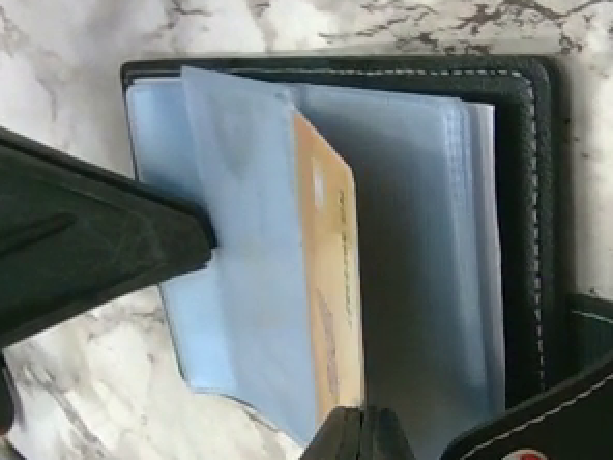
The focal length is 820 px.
Prompt: So is pixel (65,266) further from the camera than 0.3 m, would you say?
Response: no

Prompt: Pixel (591,162) — depth, in meters?
Response: 0.130

Prompt: I'm wondering how far pixel (210,427) is from pixel (214,141). Answer in meters.
Response: 0.125

Prompt: Is pixel (520,326) less than 0.07 m from the camera?
Response: no

